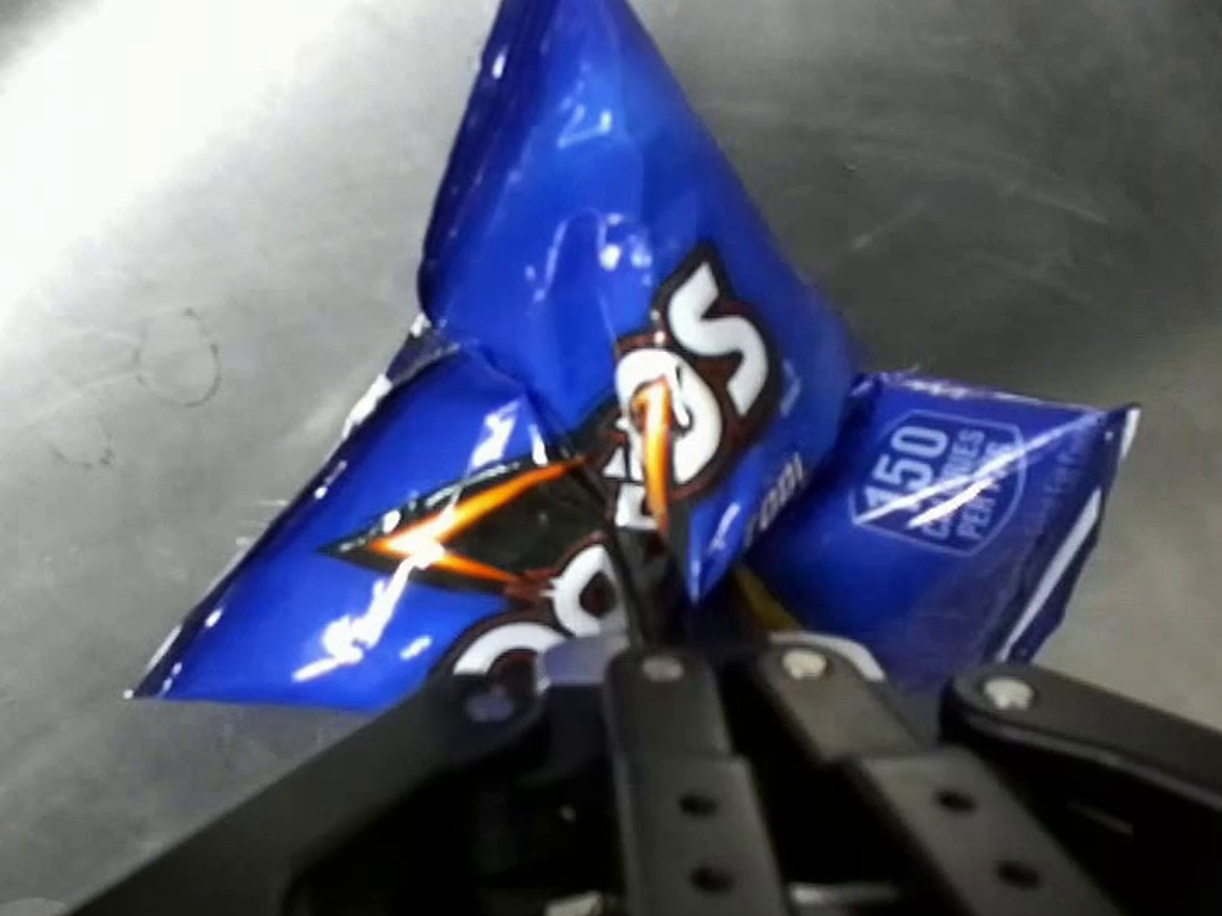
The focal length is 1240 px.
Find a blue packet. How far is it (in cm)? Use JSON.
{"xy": [611, 282], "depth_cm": 14.6}
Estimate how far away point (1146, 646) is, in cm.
22.3
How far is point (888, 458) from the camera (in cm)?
15.5
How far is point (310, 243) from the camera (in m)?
0.212
